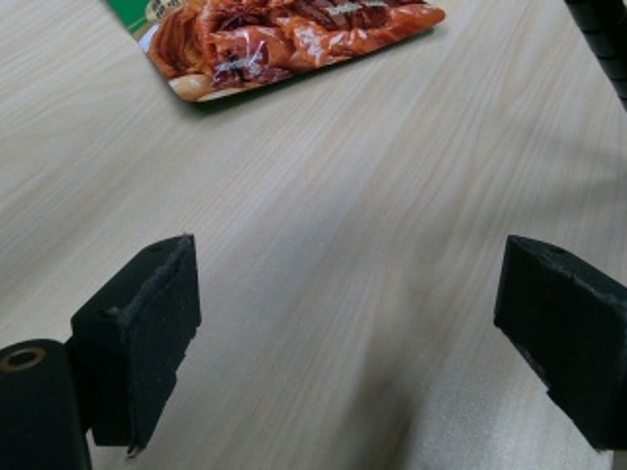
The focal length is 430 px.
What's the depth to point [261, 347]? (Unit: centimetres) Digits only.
13.9

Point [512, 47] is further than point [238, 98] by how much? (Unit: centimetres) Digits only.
3.4

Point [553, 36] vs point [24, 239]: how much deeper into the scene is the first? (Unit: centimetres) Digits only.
9.2

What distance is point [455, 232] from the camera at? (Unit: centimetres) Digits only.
16.8

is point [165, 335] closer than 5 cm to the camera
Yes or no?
no

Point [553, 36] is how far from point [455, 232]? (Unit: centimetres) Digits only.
16.8

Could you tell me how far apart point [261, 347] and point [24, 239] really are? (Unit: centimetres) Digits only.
10.1

